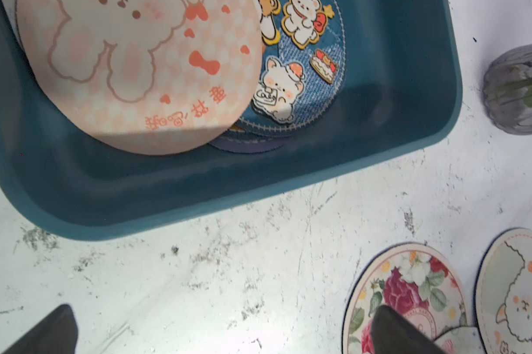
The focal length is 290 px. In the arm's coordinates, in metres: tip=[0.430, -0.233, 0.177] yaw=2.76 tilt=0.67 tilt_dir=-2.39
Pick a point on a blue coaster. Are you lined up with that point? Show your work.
Blue coaster: at (303, 33)
Going straight down, the gripper lands at: (171, 246)
Gap right in the picture ≈ 0.116 m
Gap up in the picture ≈ 0.180 m
Picture right, in the arm's axes = (cos(yaw), sin(yaw)) = (cos(2.76), sin(2.76)) = (-0.928, 0.372)
Picture up, in the arm's axes = (-sin(yaw), cos(yaw)) = (-0.372, -0.928)
Move = gap right × picture right + gap up × picture up = 0.116 × (-0.928, 0.372) + 0.180 × (-0.372, -0.928) = (-0.175, -0.124) m
New position = tip + move = (0.430, -0.233) + (-0.175, -0.124) = (0.255, -0.357) m
Length of the move = √((-0.175)² + (-0.124)²) = 0.214 m
Lined up (within 0.02 m)? 0.214 ≥ 0.02, so no
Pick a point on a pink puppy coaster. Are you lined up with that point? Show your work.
Pink puppy coaster: at (140, 35)
Going straight down, the gripper lands at: (171, 246)
Gap right in the picture ≈ -0.030 m
Gap up in the picture ≈ 0.153 m
Picture right, in the arm's axes = (cos(yaw), sin(yaw)) = (cos(2.76), sin(2.76)) = (-0.928, 0.372)
Picture up, in the arm's axes = (-sin(yaw), cos(yaw)) = (-0.372, -0.928)
Move = gap right × picture right + gap up × picture up = -0.030 × (-0.928, 0.372) + 0.153 × (-0.372, -0.928) = (-0.029, -0.153) m
New position = tip + move = (0.430, -0.233) + (-0.029, -0.153) = (0.401, -0.386) m
Length of the move = √((-0.029)² + (-0.153)²) = 0.156 m
Lined up (within 0.02 m)? 0.156 ≥ 0.02, so no
